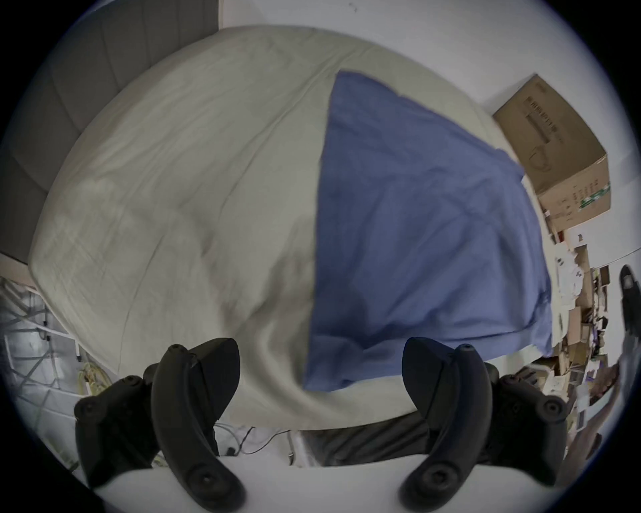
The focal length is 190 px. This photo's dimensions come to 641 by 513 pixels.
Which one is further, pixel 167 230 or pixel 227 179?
pixel 227 179

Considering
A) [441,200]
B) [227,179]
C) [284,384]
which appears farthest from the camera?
[441,200]

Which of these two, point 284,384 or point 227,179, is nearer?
point 284,384

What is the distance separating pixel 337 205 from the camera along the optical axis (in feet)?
0.536

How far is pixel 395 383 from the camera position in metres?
0.133

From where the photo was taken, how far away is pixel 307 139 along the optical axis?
180mm

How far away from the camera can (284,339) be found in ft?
0.417

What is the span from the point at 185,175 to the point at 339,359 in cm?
21.4

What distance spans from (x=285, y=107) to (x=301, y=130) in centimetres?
5.3

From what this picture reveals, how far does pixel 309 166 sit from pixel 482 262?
0.769 feet

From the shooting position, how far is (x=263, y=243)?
0.468ft

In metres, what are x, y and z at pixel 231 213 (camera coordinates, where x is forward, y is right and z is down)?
(0.143, -0.074, -0.036)

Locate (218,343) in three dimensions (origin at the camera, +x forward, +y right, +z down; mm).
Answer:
(79, -50, 42)

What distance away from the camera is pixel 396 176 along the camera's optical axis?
18.9 centimetres

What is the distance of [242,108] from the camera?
178mm

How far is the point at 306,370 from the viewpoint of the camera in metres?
0.123

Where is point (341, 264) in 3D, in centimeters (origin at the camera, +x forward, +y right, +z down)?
(15.0, 1.6, 0.6)

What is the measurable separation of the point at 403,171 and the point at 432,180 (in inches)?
1.81

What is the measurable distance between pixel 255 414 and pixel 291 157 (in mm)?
229

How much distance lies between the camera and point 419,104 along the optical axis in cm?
27.4

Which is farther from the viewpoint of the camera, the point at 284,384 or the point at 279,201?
the point at 279,201

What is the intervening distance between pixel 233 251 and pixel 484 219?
1.080 feet

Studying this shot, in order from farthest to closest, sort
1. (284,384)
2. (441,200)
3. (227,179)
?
(441,200), (227,179), (284,384)
